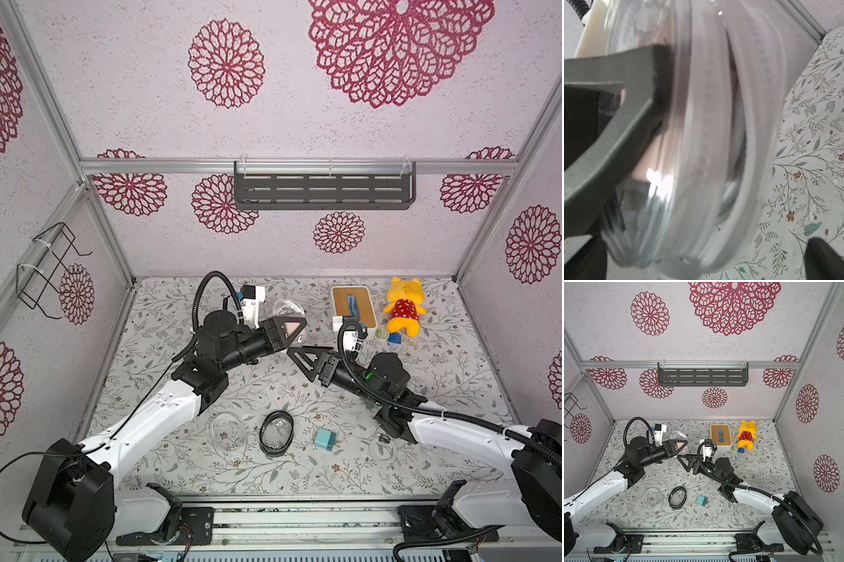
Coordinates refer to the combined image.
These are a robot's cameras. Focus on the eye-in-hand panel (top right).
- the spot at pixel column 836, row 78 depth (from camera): 21.7 in.
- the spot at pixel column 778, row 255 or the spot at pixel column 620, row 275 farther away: The spot at pixel column 620, row 275.
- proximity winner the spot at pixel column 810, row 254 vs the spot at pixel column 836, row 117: The spot at pixel column 810, row 254.
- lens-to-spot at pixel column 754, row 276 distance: 17.9 in.
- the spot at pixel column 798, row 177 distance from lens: 19.3 in.
